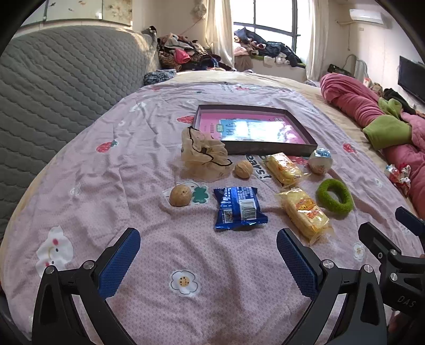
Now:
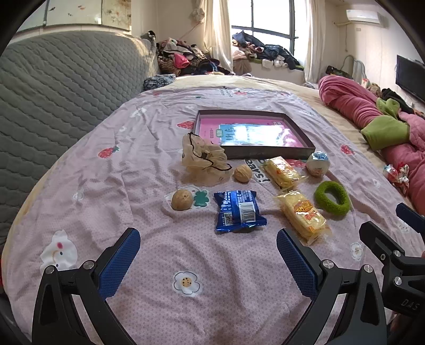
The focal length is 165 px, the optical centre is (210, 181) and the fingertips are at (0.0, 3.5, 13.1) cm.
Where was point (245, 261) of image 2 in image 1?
[245, 260]
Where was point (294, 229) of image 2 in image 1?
[296, 228]
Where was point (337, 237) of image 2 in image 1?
[339, 236]
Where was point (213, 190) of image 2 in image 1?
[213, 186]
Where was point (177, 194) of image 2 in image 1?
[176, 190]
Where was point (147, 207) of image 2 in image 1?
[144, 202]
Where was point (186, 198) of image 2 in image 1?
[185, 194]
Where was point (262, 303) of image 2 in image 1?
[261, 304]
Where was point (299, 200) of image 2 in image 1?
[302, 197]
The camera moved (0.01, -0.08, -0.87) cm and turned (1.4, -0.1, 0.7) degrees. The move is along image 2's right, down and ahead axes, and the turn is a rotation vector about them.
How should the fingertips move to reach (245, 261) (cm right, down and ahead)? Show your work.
Match in image 1: (245, 260)
Lens distortion: too large to triangulate
Depth ≈ 18.1 cm
Right of the camera ≈ 4.4 cm
Down from the camera ≈ 9.7 cm
From the fingertips = (right, down, depth) - fingertips = (4.4, 9.7, 18.1) - (0.0, 3.5, 13.1) = (4.4, 6.2, 5.0) cm
Is that point where the fingertips would close? no
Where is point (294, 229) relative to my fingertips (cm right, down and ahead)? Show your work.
Match in image 1: (296, 228)
Lens distortion: too large to triangulate
Depth ≈ 20.9 cm
Right of the camera ≈ 12.2 cm
Down from the camera ≈ 6.9 cm
From the fingertips = (right, down, depth) - fingertips = (12.2, 6.9, 20.9) - (0.0, 3.5, 13.1) = (12.2, 3.4, 7.8) cm
Is that point where the fingertips would close? no
